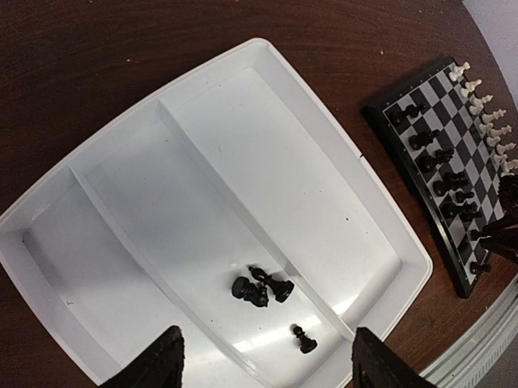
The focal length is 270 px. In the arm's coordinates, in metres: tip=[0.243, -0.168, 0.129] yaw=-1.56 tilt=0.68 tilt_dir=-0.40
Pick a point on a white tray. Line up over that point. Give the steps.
White tray: pixel (137, 213)
Spot straight below the gripper: (223, 296)
Error right in the picture ≈ -0.068 m
Error up in the picture ≈ 0.062 m
Picture right, in the arm's axes = (cos(yaw), sin(yaw)) = (cos(-1.56), sin(-1.56)) = (0.011, -1.000)
Picture up, in the arm's axes = (-sin(yaw), cos(yaw)) = (1.000, 0.011)
Move = error right * picture right + error up * picture up = -0.068 * (0.011, -1.000) + 0.062 * (1.000, 0.011) = (0.061, 0.069) m
Goal = tip + move = (0.243, -0.168) + (0.061, 0.069) = (0.304, -0.099) m
Distance to move = sqrt(0.061^2 + 0.069^2) = 0.092 m
Already lined up (within 0.02 m)? 0.092 >= 0.02, so no
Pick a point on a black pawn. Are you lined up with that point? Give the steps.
Black pawn: pixel (308, 343)
Spot straight below the gripper: (223, 296)
Error right in the picture ≈ 0.070 m
Error up in the picture ≈ -0.043 m
Picture right, in the arm's axes = (cos(yaw), sin(yaw)) = (cos(-1.56), sin(-1.56)) = (0.011, -1.000)
Picture up, in the arm's axes = (-sin(yaw), cos(yaw)) = (1.000, 0.011)
Move = error right * picture right + error up * picture up = 0.070 * (0.011, -1.000) + (-0.043) * (1.000, 0.011) = (-0.042, -0.070) m
Goal = tip + move = (0.243, -0.168) + (-0.042, -0.070) = (0.201, -0.238) m
Distance to move = sqrt((-0.042)^2 + (-0.070)^2) = 0.082 m
Lined up (within 0.02 m)? 0.082 >= 0.02, so no
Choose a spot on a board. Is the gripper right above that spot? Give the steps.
Board: pixel (430, 86)
Spot straight below the gripper: (223, 296)
Error right in the picture ≈ 0.265 m
Error up in the picture ≈ 0.250 m
Picture right, in the arm's axes = (cos(yaw), sin(yaw)) = (cos(-1.56), sin(-1.56)) = (0.011, -1.000)
Picture up, in the arm's axes = (-sin(yaw), cos(yaw)) = (1.000, 0.011)
Move = error right * picture right + error up * picture up = 0.265 * (0.011, -1.000) + 0.250 * (1.000, 0.011) = (0.253, -0.262) m
Goal = tip + move = (0.243, -0.168) + (0.253, -0.262) = (0.496, -0.430) m
Distance to move = sqrt(0.253^2 + (-0.262)^2) = 0.364 m
Lined up (within 0.02 m)? 0.364 >= 0.02, so no
